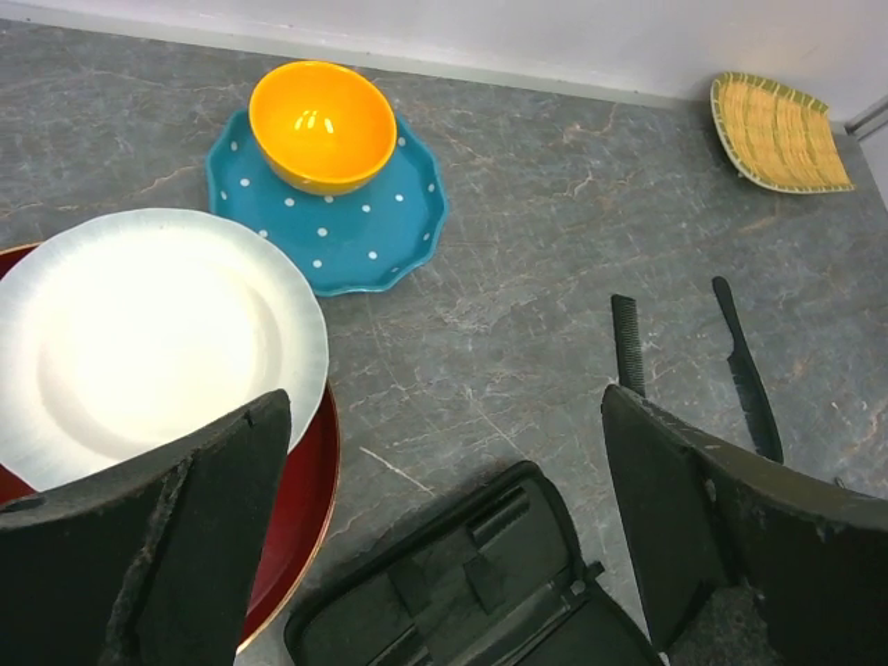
**The case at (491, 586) sideways from the fingers: how far? Report lengths in cm.**
3.1cm to the right.

**Do we move right or left to line up with the black comb at (630, 366)?**
Right.

**Tell me the distance from the viewpoint to the case. Report lengths in cm.**
39.9cm.

**How far does the arm still need to advance before the fingertips are even with the black comb at (630, 366)? Report lengths in cm.**
22.8cm.

